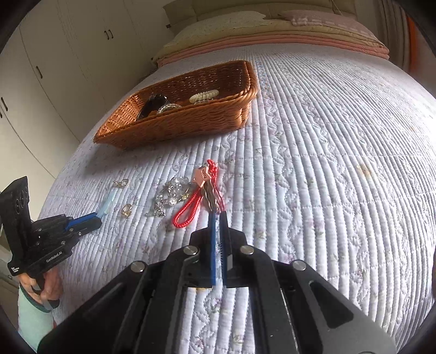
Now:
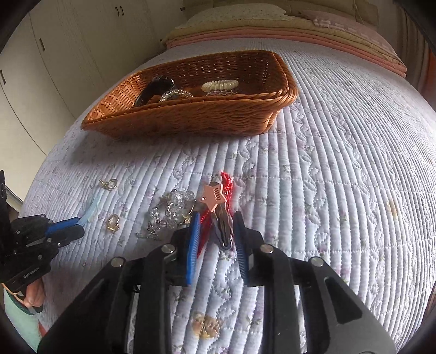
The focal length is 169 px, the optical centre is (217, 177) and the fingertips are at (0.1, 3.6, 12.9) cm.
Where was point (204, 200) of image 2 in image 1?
[195, 180]
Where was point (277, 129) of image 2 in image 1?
[252, 123]
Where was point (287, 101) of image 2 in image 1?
[247, 98]
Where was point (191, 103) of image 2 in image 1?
[179, 112]
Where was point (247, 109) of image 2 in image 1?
[218, 110]
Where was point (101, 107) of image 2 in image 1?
[108, 125]
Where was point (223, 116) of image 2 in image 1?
[204, 119]
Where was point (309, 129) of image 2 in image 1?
[279, 119]
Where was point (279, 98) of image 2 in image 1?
[240, 97]
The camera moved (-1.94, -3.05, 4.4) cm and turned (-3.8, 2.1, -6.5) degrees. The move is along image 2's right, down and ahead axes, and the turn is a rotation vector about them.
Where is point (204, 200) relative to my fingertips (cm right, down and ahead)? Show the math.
Same point in image 1: (195, 180)
Lens distortion: small
With the camera's turn undone = (195, 180) rotated by (3.8, -2.1, 6.5) degrees = (189, 166)
Disparity in y = 166 - 200 = -34 px
Pixels from centre = 166 - 177 = -11 px
Depth = (focal length · move down - pixels from centre · move ahead) / disparity = (169 · (-3.05) - (-11) · 4.4) / (-34) = (-515.45 - (-48.4)) / (-34) = -467.05 / (-34) = 13.7 cm
Right of the camera = (x - centre x) · depth / focal length = (204 - 217) · 13.7 / 169 = -1.1 cm
Down from the camera = (y - centre y) · depth / focal length = (200 - 177) · 13.7 / 169 = 1.9 cm
Offset = (right, down, depth) - fingertips = (-1.1, 1.9, 13.7) - (0.1, 3.6, 12.9) = (-1.2, -1.7, 0.8) cm
Is that point where the fingertips would close? maybe
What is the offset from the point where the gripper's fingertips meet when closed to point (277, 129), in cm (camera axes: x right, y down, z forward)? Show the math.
Same point in image 1: (252, 123)
Lens distortion: too large to triangulate
Estimated depth ≈ 18.6 cm
Right of the camera ≈ 7.1 cm
Down from the camera ≈ -5.7 cm
Offset = (right, down, depth) - fingertips = (7.1, -5.7, 18.6) - (0.1, 3.6, 12.9) = (7.0, -9.3, 5.7) cm
Is that point where the fingertips would close? no
